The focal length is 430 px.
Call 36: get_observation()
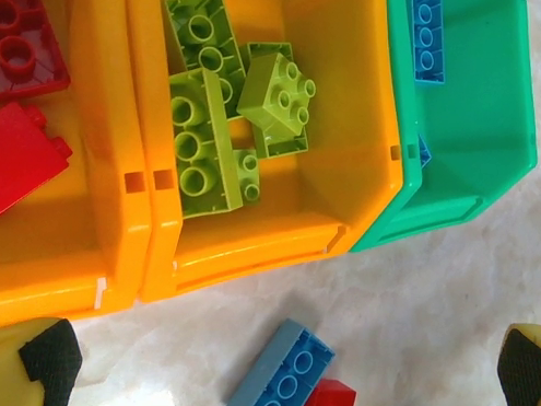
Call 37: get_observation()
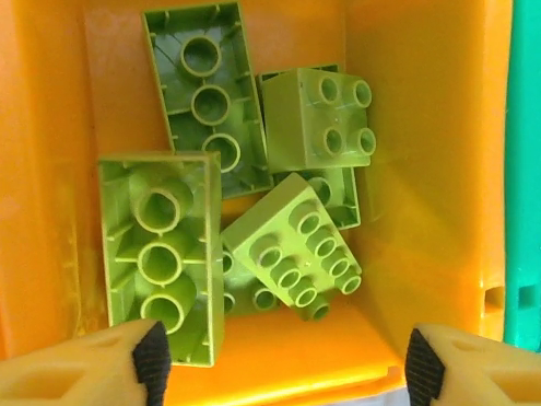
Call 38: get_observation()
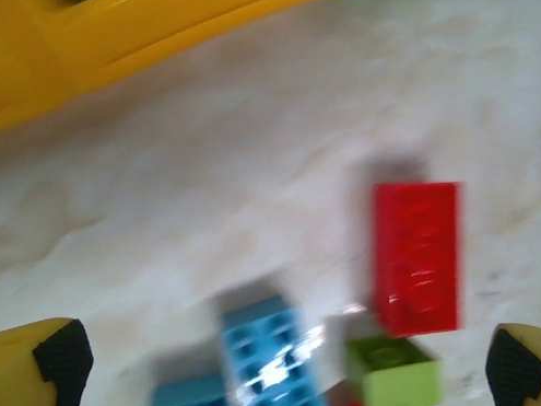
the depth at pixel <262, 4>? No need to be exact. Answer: 148 mm
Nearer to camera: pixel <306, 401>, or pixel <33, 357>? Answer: Pixel <33, 357>
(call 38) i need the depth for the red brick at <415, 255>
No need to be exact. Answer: 179 mm
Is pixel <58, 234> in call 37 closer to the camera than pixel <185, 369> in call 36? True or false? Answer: True
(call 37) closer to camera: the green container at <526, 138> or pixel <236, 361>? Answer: The green container at <526, 138>
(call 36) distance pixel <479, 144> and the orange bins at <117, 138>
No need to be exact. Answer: 244 mm
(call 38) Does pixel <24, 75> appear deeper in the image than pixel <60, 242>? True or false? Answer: False
